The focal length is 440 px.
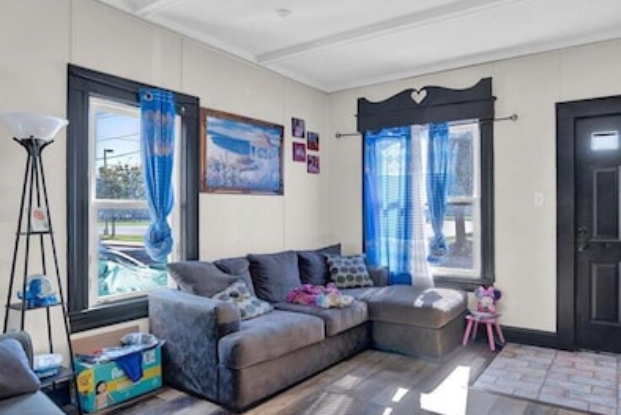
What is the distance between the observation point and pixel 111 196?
11.0ft

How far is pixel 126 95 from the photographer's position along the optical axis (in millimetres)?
3359

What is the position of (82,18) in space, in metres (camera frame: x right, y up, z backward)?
(-1.49, 1.26, -3.14)

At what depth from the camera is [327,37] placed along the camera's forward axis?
3.81 m

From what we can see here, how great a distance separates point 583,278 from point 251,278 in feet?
9.54

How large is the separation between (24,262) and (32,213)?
0.32 meters

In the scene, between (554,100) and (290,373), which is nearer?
(290,373)

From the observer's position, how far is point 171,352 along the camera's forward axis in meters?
3.15

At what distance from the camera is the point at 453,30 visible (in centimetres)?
350

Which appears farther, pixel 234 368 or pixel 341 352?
pixel 341 352

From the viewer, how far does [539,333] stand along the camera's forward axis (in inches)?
146

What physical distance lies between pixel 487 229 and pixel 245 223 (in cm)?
232

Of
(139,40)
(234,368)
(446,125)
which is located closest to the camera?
(234,368)

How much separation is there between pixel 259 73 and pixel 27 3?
1922mm

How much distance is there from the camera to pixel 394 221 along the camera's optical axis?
15.0 ft

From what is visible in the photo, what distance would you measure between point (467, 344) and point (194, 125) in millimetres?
3091

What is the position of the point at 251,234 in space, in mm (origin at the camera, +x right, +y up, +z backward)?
(-537, -261, -4247)

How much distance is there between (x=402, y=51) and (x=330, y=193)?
1870mm

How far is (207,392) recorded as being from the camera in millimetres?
2898

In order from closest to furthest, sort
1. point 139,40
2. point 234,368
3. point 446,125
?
1. point 234,368
2. point 139,40
3. point 446,125

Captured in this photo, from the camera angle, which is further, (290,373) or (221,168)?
(221,168)

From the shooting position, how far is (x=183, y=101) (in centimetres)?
371

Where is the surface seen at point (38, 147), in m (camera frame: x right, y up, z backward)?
(-1.52, 0.33, -2.67)
